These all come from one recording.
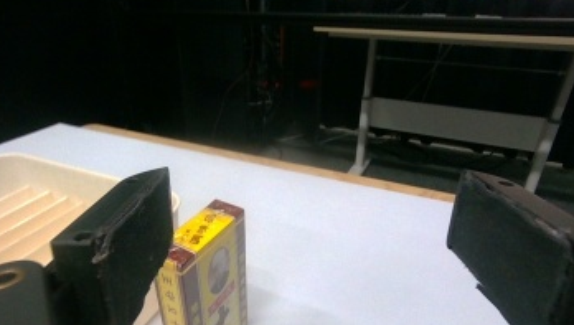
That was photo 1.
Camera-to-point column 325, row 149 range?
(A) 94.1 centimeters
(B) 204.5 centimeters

B

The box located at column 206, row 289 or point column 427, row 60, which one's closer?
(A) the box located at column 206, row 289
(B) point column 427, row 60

A

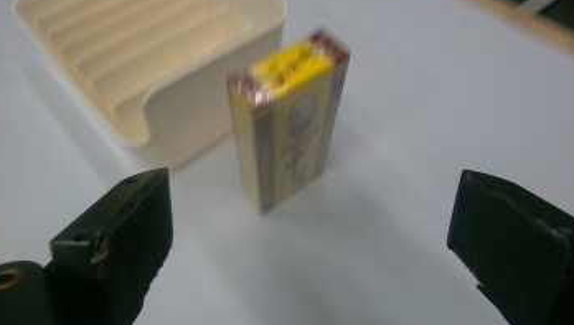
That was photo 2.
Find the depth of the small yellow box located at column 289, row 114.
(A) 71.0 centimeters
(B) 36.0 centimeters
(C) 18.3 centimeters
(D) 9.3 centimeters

C

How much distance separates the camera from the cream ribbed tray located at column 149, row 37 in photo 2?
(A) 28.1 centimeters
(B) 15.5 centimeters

A

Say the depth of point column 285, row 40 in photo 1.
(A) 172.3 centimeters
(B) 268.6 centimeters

A

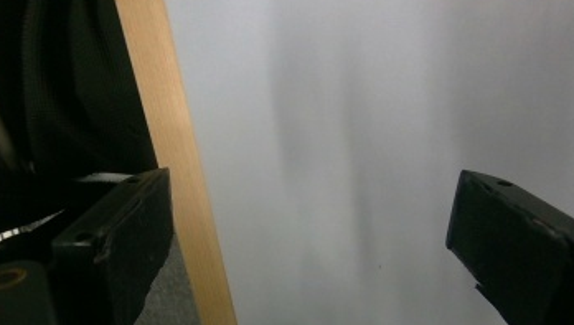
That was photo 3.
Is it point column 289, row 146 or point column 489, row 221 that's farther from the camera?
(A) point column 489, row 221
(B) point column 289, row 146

B

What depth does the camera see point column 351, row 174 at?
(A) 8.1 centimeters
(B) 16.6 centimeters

B

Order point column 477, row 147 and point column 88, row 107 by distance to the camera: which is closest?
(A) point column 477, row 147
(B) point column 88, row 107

A

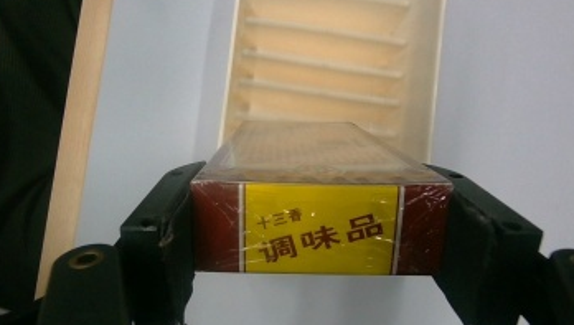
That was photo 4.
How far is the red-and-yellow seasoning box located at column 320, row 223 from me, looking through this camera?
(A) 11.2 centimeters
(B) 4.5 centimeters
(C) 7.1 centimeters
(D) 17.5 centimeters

C

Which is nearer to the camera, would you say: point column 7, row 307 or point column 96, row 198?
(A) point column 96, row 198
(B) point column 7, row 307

A

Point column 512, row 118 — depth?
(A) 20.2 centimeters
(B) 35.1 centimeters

B

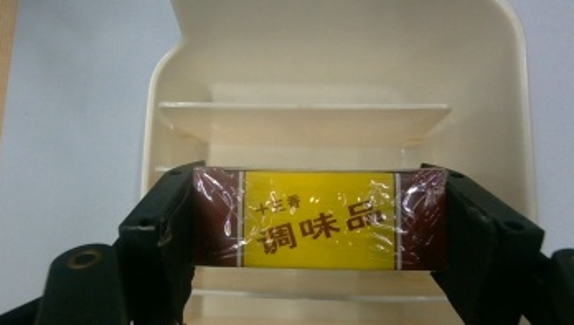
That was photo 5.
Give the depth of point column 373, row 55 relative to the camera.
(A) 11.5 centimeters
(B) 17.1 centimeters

B

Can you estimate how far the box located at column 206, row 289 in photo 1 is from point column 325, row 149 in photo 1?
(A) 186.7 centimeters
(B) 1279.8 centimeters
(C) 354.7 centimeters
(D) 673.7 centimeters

A

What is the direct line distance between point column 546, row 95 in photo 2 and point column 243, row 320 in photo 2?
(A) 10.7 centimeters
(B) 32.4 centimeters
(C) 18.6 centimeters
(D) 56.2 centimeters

B

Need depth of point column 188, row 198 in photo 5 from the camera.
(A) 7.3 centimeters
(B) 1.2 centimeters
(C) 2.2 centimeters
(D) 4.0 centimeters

A

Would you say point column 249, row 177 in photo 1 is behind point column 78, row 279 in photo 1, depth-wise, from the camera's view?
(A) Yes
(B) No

A

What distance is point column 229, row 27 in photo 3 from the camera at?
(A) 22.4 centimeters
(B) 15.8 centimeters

B

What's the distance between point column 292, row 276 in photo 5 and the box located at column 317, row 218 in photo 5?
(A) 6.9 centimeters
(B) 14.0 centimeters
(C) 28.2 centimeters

B

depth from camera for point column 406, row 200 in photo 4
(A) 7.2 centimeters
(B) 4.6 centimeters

A

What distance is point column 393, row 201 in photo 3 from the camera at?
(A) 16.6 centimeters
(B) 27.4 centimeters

A

